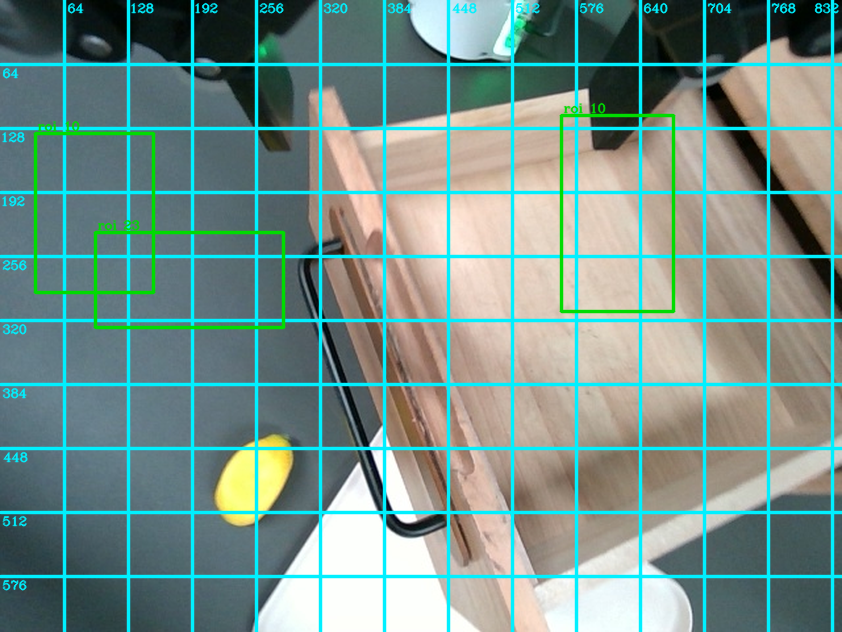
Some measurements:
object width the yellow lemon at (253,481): 5.6 centimeters
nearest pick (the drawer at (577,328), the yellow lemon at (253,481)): The drawer
